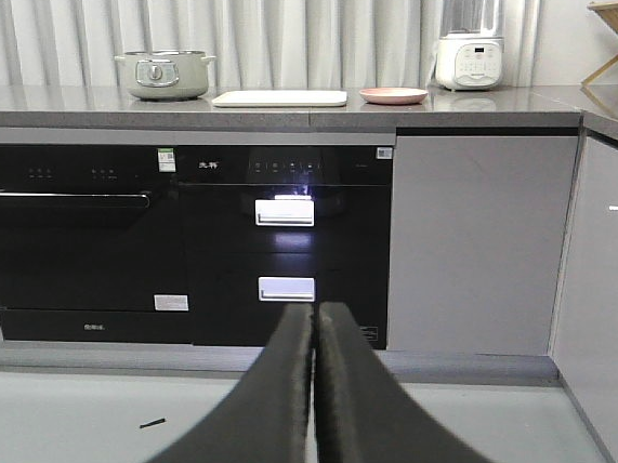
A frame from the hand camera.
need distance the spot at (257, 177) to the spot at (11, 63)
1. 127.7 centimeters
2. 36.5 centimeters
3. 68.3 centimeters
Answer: 1
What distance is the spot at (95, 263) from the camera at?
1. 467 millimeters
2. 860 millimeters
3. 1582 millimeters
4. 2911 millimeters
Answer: 3
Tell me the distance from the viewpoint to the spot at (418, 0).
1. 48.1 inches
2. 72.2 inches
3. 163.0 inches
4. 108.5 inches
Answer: 2
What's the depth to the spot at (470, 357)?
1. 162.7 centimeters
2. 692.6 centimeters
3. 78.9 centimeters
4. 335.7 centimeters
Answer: 1
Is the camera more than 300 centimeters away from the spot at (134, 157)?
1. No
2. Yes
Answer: 1
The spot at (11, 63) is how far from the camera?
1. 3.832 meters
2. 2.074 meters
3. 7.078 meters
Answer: 2
